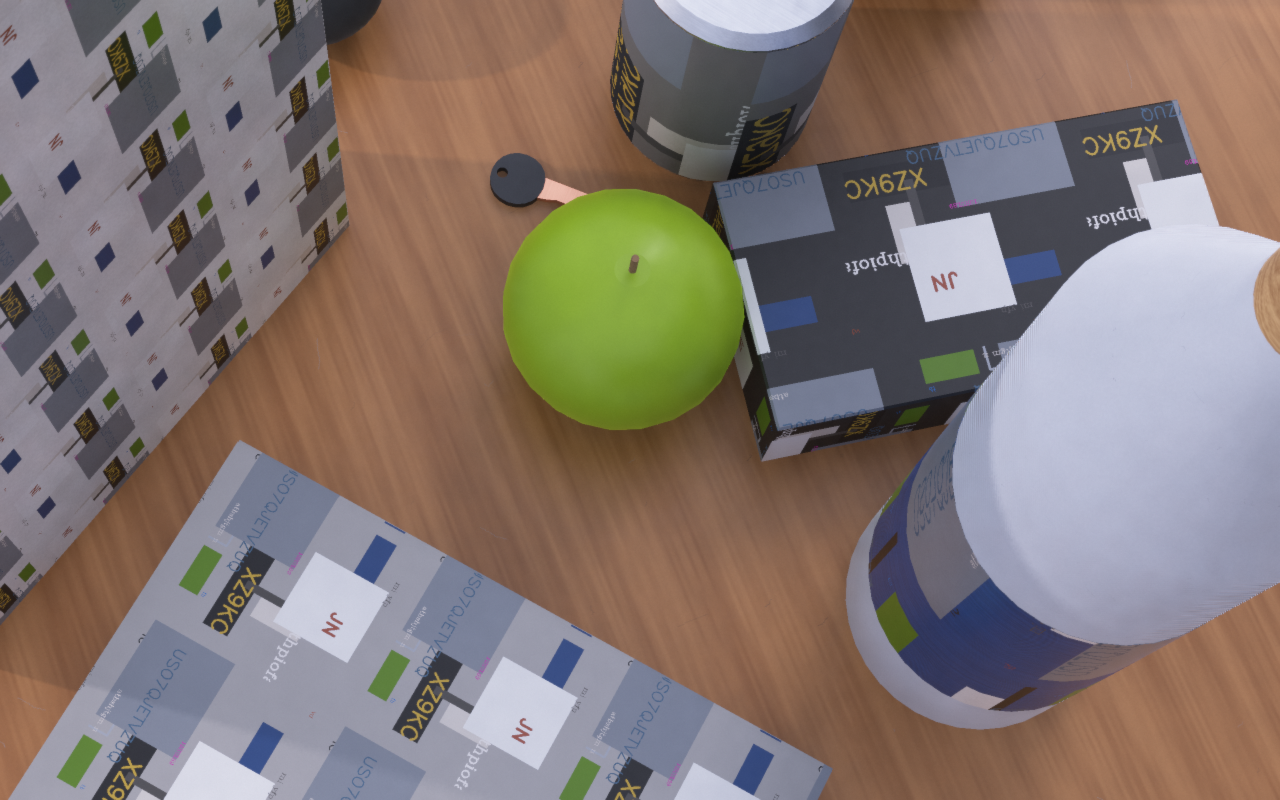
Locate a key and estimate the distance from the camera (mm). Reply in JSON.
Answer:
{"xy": [527, 183], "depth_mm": 722}

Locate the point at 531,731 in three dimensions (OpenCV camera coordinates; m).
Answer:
(-0.034, 0.105, 0.639)

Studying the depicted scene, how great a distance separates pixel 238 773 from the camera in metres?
0.628

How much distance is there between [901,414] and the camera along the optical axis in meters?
0.683

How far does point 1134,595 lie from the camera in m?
0.484

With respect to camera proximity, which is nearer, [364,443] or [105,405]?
[105,405]

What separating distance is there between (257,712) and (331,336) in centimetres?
13.9

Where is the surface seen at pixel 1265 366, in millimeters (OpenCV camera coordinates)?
(129, -7, 415)

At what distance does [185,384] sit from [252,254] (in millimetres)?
55

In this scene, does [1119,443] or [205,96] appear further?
[205,96]

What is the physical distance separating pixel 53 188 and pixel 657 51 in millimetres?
232

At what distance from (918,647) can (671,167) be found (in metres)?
0.203

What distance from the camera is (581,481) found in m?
0.694

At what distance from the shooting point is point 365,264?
0.711 meters

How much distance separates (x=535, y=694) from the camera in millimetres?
643

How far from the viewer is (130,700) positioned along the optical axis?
0.631 metres

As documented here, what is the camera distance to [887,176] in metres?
0.696

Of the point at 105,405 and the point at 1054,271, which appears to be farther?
the point at 1054,271
